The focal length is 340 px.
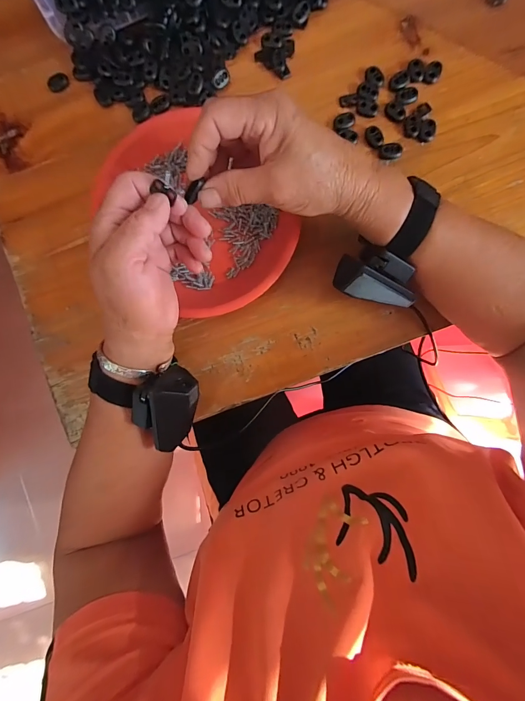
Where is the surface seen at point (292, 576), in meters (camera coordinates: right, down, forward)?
(0.020, 0.149, 0.224)

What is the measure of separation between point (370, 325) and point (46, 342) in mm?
328

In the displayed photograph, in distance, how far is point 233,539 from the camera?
0.26 metres

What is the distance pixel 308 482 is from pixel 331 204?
0.715ft

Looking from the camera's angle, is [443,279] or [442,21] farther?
[442,21]

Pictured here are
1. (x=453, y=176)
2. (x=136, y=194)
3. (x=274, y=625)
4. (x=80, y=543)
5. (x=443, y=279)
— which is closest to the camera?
(x=274, y=625)

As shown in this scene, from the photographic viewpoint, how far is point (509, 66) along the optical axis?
13.26 inches

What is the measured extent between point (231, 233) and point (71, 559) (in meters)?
0.33

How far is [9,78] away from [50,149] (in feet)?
0.29

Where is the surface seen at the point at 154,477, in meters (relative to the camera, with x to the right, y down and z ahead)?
(-0.097, 0.113, 0.302)

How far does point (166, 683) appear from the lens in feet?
0.63

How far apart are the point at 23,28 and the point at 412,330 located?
1.685 feet

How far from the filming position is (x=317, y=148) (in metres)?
0.22

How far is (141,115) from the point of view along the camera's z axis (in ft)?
1.14

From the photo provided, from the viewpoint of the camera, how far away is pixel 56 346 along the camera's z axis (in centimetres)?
34.3

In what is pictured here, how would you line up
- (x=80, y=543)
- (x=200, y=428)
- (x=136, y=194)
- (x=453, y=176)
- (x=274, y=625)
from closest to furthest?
(x=274, y=625), (x=136, y=194), (x=80, y=543), (x=453, y=176), (x=200, y=428)

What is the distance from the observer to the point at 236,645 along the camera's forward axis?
0.669 feet

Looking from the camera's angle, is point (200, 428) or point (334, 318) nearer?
point (334, 318)

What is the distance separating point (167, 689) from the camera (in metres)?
0.19

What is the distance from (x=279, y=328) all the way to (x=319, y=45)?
29.2cm

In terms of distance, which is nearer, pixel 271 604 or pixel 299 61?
pixel 271 604

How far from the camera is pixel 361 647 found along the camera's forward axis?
0.18 metres

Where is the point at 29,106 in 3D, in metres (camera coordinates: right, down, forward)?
(-0.245, -0.256, 0.356)
